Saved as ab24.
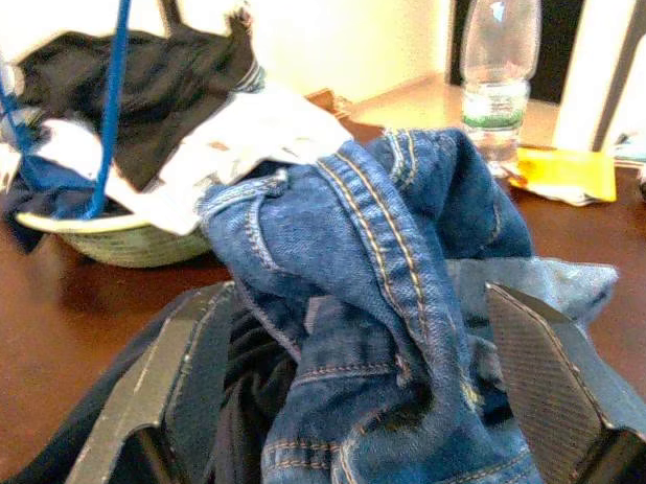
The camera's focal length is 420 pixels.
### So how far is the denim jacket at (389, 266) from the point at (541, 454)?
6.5 cm.

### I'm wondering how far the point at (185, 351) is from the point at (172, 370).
0.4 cm.

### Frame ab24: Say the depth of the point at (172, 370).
7.5 cm.

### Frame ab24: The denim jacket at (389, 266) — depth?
13.3 cm.

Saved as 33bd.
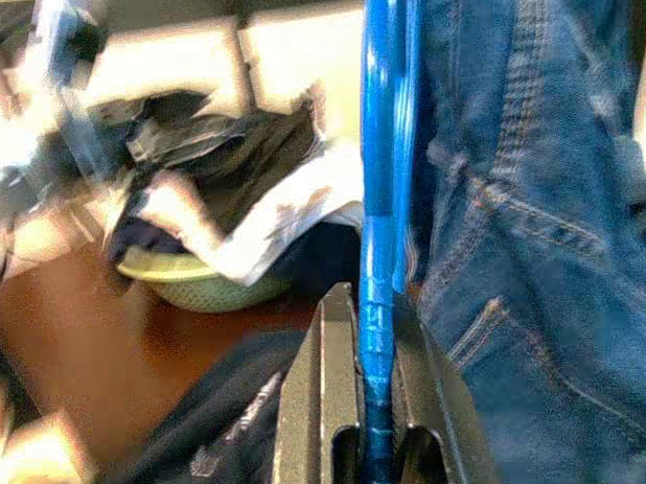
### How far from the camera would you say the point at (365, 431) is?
7.0 cm.

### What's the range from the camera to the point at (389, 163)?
8.5 cm.

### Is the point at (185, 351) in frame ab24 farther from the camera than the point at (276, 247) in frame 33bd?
No.

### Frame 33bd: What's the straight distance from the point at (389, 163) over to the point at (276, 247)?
35.9 cm.

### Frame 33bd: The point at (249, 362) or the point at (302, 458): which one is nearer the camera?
The point at (302, 458).

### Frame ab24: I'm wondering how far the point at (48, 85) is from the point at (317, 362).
39.0 cm.

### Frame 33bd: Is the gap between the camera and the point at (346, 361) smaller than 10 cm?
Yes.

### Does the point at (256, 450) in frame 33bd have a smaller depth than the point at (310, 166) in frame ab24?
No.

